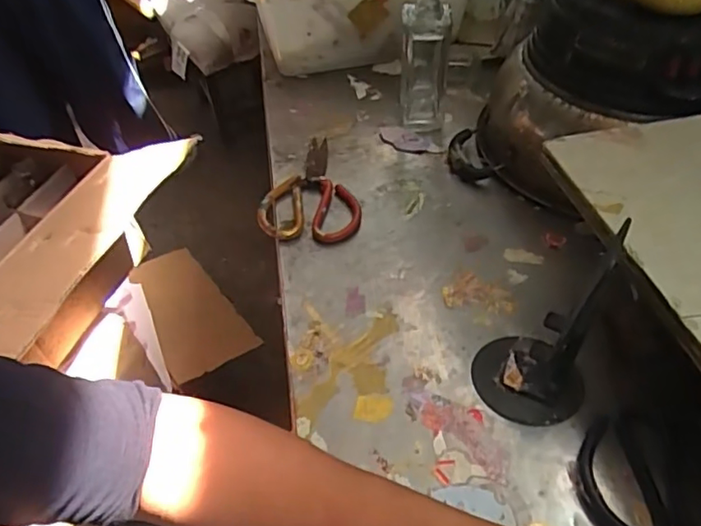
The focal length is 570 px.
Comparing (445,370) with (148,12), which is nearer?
(445,370)

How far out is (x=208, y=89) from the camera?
1721 mm

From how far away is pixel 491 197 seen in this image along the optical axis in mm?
705

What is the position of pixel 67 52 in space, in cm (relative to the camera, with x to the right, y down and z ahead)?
(-61.2, -45.6, 122.4)

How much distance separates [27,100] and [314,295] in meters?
1.075

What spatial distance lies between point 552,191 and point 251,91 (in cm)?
117.5

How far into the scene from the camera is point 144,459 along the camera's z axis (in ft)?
1.127

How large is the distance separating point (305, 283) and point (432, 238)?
6.42 inches

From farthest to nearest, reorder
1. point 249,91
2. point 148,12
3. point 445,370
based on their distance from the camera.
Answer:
point 148,12 → point 249,91 → point 445,370

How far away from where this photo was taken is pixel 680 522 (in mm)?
412

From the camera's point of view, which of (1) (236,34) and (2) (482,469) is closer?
(2) (482,469)

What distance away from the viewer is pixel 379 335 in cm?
53.7

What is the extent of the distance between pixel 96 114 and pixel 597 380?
1275 mm

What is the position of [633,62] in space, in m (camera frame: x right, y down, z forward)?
(0.282, -0.199, 0.574)

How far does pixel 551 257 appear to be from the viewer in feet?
2.025

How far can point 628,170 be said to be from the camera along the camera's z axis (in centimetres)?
48.8

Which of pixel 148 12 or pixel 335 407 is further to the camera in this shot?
pixel 148 12

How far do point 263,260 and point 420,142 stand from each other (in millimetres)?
781

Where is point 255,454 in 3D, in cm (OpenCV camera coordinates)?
(-5.7, 11.5, 34.2)

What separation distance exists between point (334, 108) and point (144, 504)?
628 millimetres

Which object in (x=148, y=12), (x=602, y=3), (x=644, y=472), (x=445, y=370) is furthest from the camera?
(x=148, y=12)

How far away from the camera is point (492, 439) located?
0.455 m

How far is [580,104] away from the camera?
2.010 feet
